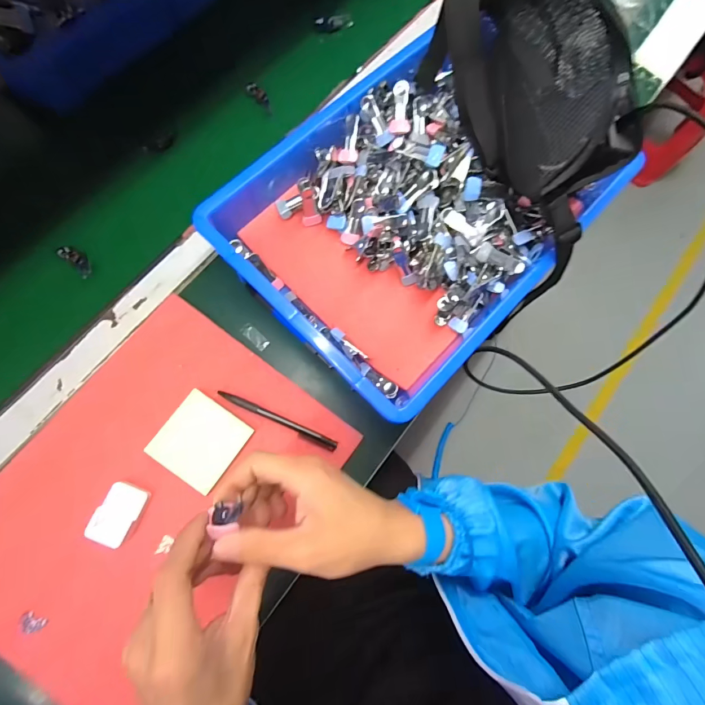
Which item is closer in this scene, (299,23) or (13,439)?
(13,439)

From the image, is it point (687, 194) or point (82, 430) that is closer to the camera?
point (82, 430)

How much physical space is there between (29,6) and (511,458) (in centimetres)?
130.9

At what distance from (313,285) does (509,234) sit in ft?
0.743

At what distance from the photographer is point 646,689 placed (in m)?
0.171

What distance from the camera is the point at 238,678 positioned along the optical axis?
9.34 inches

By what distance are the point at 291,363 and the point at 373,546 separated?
0.238 metres

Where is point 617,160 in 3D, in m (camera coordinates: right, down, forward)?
(0.264, -0.191, 0.378)

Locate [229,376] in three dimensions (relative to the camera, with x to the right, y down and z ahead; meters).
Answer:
(-0.133, 0.026, 0.410)

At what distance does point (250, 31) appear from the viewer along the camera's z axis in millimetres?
517

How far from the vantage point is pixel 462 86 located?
371 mm

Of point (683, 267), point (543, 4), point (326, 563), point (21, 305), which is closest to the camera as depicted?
point (326, 563)

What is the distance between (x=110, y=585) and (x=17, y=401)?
0.208m

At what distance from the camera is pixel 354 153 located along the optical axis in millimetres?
434

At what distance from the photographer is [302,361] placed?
45.5 cm

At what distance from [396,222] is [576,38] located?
27.3 cm

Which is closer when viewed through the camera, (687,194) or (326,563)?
(326,563)

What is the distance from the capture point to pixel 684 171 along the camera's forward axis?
4.673 ft

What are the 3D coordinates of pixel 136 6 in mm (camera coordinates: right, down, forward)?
(-250, -401, 439)

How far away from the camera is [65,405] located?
39.1 centimetres

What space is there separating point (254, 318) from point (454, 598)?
0.337 meters

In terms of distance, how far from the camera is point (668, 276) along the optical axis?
1.425m

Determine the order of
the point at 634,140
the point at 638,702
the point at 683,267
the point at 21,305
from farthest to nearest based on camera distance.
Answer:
the point at 683,267 > the point at 21,305 > the point at 634,140 > the point at 638,702
